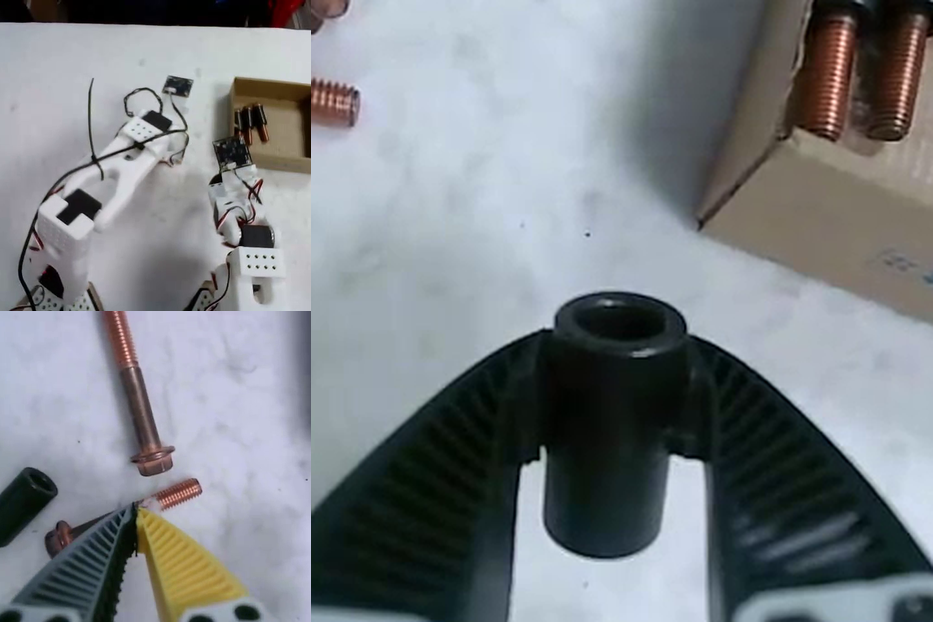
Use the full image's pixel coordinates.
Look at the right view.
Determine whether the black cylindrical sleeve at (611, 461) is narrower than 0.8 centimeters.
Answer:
No
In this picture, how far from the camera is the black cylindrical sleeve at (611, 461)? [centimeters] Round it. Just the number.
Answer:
12
